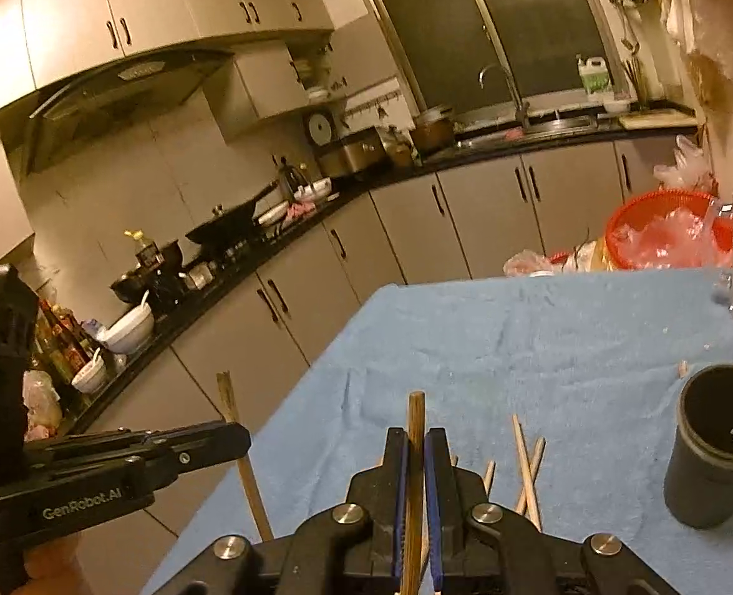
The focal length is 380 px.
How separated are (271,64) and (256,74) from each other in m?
0.137

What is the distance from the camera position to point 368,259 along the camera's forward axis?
5.614 ft

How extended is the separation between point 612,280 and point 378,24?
1.966m

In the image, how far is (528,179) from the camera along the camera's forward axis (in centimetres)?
132.8

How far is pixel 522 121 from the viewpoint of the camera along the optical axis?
1540 mm

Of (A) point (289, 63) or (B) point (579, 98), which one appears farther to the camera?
(A) point (289, 63)

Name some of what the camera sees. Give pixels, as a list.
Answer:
- dark holder cup (723, 446)

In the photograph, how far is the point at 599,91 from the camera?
1.384 meters

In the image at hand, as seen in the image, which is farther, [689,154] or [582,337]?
[689,154]

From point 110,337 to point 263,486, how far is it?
2.602 feet

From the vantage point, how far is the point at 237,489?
1.314 ft

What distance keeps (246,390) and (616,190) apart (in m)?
1.463

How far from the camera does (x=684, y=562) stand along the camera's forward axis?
0.472 ft

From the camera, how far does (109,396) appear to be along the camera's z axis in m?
0.801

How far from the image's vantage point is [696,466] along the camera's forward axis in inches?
5.86

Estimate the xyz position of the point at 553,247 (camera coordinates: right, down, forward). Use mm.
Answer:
(749, -219, 1423)

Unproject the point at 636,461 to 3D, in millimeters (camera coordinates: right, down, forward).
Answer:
(220, 131, 236)

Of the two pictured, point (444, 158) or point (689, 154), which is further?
point (444, 158)
